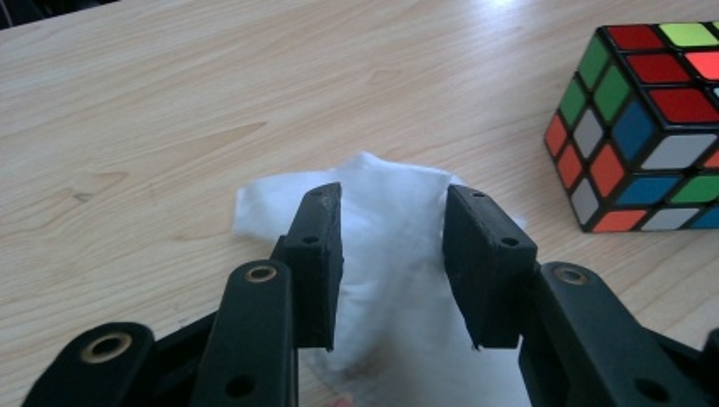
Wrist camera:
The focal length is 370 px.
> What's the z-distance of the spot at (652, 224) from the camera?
About 0.142 meters.
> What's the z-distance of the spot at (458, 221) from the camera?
About 0.094 meters.
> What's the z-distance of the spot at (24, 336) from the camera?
About 0.136 meters.
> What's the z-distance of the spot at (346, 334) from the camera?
About 0.119 meters.
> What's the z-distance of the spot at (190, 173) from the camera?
About 0.179 meters.
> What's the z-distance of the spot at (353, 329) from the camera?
About 0.116 meters.
